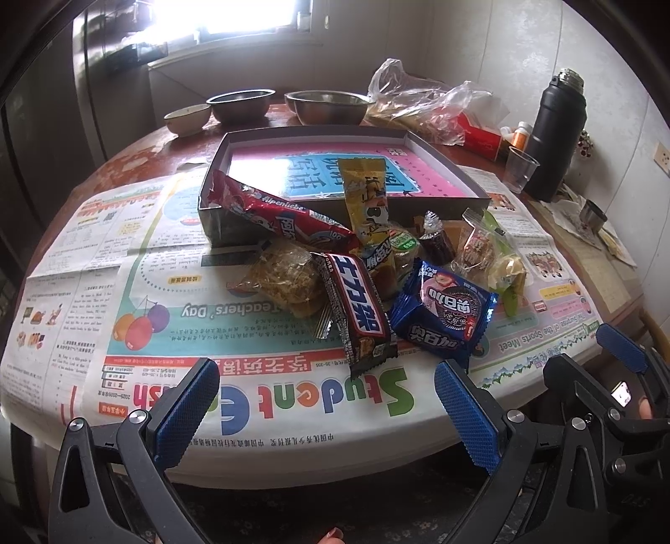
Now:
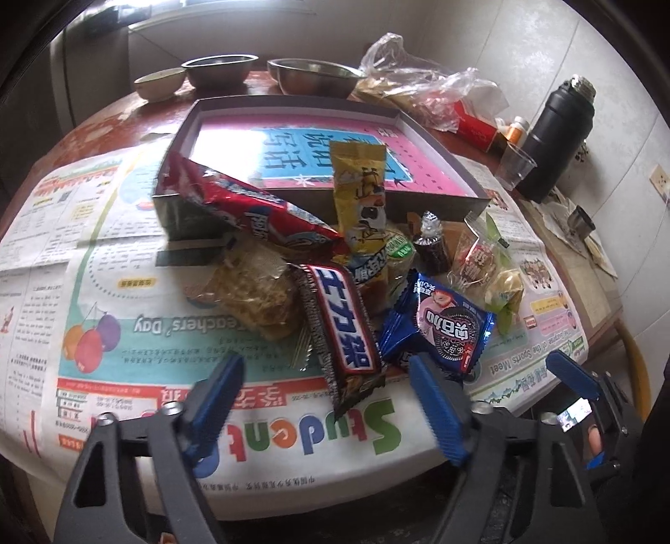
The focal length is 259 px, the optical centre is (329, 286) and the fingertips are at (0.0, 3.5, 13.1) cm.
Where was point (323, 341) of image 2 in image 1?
[340, 310]
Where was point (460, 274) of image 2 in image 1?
[461, 261]
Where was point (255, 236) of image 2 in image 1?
[285, 236]
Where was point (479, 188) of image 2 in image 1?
[480, 190]
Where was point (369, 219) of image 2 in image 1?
[374, 216]
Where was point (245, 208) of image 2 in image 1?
[275, 213]
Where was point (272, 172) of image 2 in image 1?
[296, 191]
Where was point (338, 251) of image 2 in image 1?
[352, 246]
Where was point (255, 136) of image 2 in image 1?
[280, 163]
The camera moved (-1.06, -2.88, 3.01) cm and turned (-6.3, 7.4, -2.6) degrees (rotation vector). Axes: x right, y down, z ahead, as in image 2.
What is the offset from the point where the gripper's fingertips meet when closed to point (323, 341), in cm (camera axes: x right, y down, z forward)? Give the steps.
Match in image 1: (340, 310)
Lens distortion: small
Corrected for the turn = (340, 310) rotated by (6.3, -7.4, 2.6) degrees = (306, 281)
Disparity in y = 281 - 341 = -60 px
Pixels from centre = 281 - 286 = -5 px
Depth = (focal length * move down - pixels from centre * move ahead) / disparity = (259 * (-2.88) - (-5) * 3.01) / (-60) = (-745.92 - (-15.05)) / (-60) = -730.87 / (-60) = 12.2 cm
Right of the camera = (x - centre x) * depth / focal length = (323 - 329) * 12.2 / 259 = -0.3 cm
Down from the camera = (y - centre y) * depth / focal length = (341 - 286) * 12.2 / 259 = 2.6 cm
From the fingertips = (right, down, depth) - fingertips = (-0.3, 2.6, 12.2) - (0.0, 3.5, 13.1) = (-0.3, -0.9, -0.9) cm
Between the fingers? maybe
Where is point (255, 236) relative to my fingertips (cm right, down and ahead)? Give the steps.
Match in image 1: (285, 236)
Lens distortion: small
Corrected for the turn = (285, 236) rotated by (6.3, -7.4, 2.6) degrees = (251, 201)
Disparity in y = 201 - 236 = -35 px
Pixels from centre = 201 - 286 = -85 px
Depth = (focal length * move down - pixels from centre * move ahead) / disparity = (259 * (-2.88) - (-85) * 3.01) / (-35) = (-745.92 - (-255.85)) / (-35) = -490.07 / (-35) = 14.0 cm
Right of the camera ~ -4.2 cm
Down from the camera ~ -2.8 cm
From the fingertips = (right, down, depth) - fingertips = (-4.2, -2.8, 14.0) - (0.0, 3.5, 13.1) = (-4.2, -6.3, 0.9) cm
Between the fingers? no
